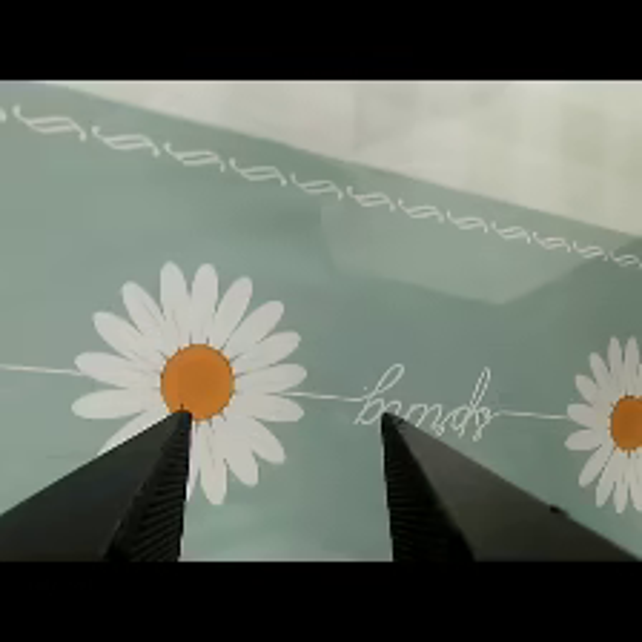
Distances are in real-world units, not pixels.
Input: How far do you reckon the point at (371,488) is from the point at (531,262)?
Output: I'd say 18.3 centimetres.
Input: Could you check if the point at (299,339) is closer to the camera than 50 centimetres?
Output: Yes.
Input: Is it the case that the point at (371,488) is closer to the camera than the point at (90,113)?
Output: No.
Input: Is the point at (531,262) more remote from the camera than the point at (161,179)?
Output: Yes.
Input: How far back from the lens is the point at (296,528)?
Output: About 36.8 centimetres from the camera.
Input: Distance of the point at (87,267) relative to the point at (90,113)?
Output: I get 7.4 centimetres.
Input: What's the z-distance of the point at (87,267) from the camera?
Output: 32.3 centimetres.
